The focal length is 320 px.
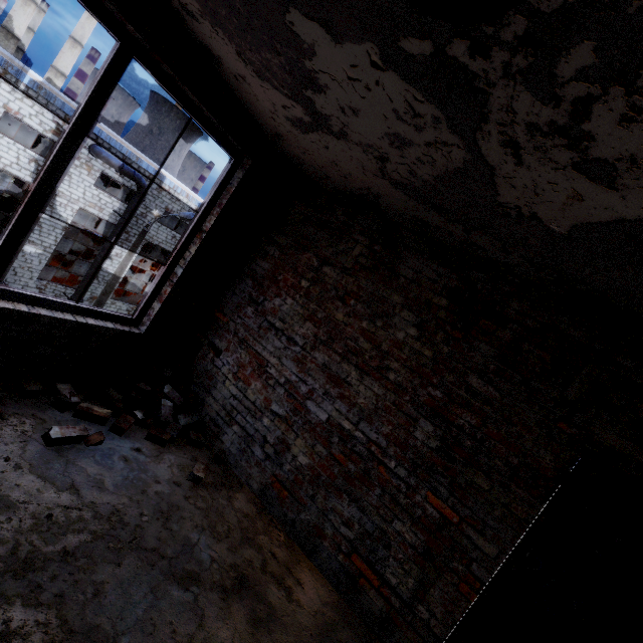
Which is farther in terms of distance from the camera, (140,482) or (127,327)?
(127,327)

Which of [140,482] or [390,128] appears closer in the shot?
[390,128]

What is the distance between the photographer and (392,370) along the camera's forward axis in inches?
121

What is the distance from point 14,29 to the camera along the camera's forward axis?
51844 mm

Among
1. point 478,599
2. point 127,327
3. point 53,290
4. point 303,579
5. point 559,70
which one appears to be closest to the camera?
point 559,70

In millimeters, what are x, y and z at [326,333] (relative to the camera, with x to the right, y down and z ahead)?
(48, 123, 3428)

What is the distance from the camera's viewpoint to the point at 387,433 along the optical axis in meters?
2.97

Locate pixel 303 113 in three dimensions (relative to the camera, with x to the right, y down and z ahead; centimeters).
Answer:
(-13, -160, 246)

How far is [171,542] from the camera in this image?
236 cm

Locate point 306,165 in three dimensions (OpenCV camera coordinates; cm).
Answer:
(-16, -168, 345)

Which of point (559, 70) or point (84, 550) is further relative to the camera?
point (84, 550)

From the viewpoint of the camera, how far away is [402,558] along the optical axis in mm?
2723

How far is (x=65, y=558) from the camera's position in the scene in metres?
1.88

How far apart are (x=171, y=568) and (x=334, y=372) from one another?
6.49 ft

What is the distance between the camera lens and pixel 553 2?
3.14ft

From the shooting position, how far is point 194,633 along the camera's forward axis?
1.93 m

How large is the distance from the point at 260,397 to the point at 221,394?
0.55 meters

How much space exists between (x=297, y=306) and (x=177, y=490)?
209 centimetres

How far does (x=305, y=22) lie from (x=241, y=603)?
3586 millimetres

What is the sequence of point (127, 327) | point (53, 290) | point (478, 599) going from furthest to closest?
point (53, 290) → point (127, 327) → point (478, 599)

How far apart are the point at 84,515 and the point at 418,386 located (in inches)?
106

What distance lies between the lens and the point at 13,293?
2553 mm

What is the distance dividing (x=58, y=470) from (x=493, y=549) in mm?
3319
